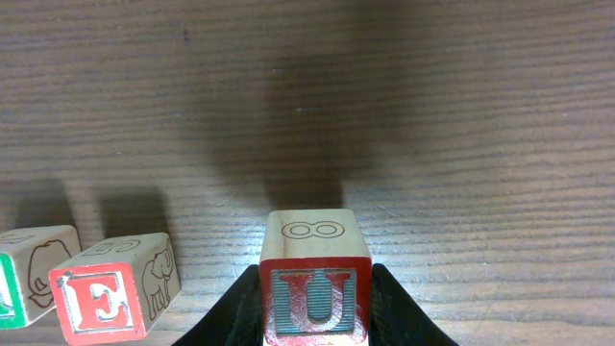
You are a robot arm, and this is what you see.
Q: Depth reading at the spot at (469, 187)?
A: 130 mm
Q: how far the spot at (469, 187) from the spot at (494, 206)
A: 14 mm
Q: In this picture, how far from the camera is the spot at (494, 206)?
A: 131 mm
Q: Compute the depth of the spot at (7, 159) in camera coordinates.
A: 132 mm
